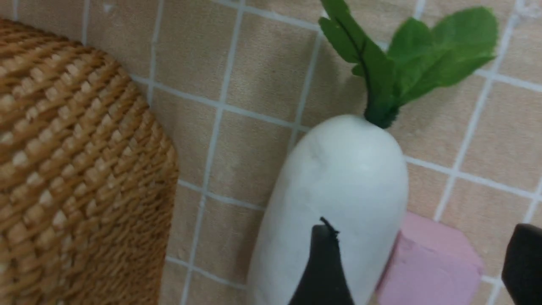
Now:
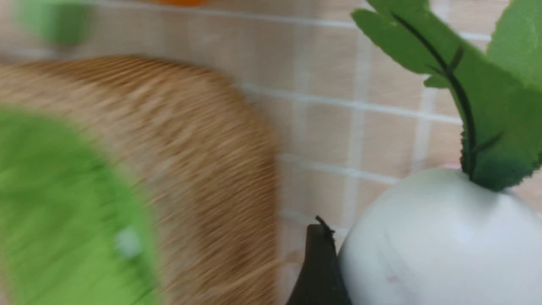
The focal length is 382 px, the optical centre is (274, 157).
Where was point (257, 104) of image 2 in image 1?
[158, 108]
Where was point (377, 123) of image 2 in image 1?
hidden
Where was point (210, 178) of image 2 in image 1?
[73, 225]
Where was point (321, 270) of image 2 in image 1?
on the gripper
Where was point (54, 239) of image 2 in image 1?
out of view
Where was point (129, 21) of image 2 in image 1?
out of view
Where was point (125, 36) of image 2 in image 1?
out of view
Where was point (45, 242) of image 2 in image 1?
out of view
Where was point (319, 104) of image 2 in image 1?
[246, 118]
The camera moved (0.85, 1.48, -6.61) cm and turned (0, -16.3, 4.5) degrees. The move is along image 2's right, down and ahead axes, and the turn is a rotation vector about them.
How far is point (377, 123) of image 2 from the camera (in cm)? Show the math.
Same point in image 1: hidden, so can't triangulate
Estimated depth ≈ 24.0 cm
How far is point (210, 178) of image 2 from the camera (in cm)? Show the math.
Same point in image 1: (73, 225)
Lens distortion: small
Without the rotation = (73, 225) rotated by (0, 16.3, -4.5) degrees = (202, 229)
Parallax in y = 229 − 178 = 51 px
Pixels from centre = 229 − 157 = 72 px
Depth = (focal length × move down − pixels from centre × move ahead) ÷ parallax = (382 × 1.48 − 72 × (-6.61)) ÷ 51 = (565.36 − (-475.92)) ÷ 51 = 1041.28 ÷ 51 = 20.4 cm
